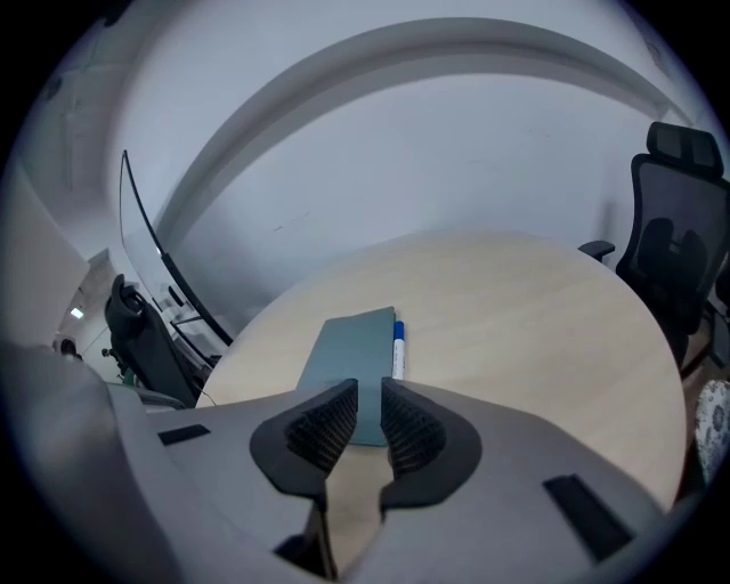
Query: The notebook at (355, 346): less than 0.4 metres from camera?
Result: yep
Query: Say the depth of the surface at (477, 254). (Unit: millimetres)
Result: The surface at (477, 254) sits about 381 millimetres away.
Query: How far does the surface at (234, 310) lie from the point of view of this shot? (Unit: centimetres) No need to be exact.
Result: The surface at (234, 310) sits about 122 centimetres away.
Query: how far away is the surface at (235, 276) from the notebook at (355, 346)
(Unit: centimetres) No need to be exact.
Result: It comes to 117 centimetres.
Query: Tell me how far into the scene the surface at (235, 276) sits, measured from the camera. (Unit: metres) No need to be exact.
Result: Roughly 1.01 metres.
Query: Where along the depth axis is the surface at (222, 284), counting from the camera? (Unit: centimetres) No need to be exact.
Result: About 108 centimetres.
